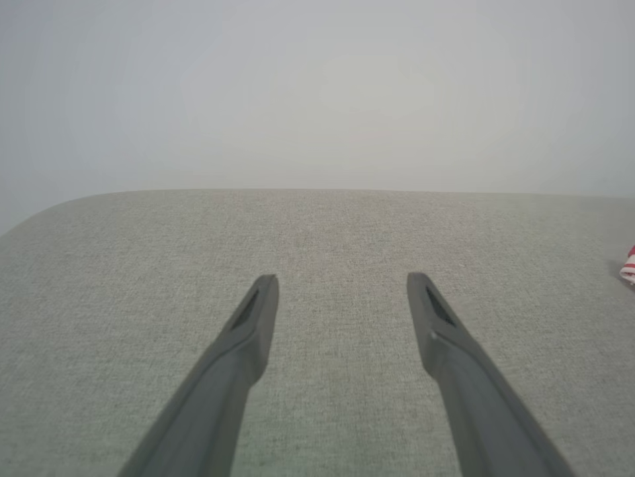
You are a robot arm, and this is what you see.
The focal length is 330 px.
I want to know how far the surface at <182, 352> is from the camera.
Answer:
20.5cm
camera to the surface at <462, 141> distance pls
Answer:
54.3cm
Give me the range from the camera to the surface at <349, 289>.
Answer:
23.9cm
Report the depth value at the surface at <98, 163>.
Answer:
58.0cm
Please estimate how far the surface at <182, 352> lies from the surface at <206, 320>.
Answer:
2.5cm
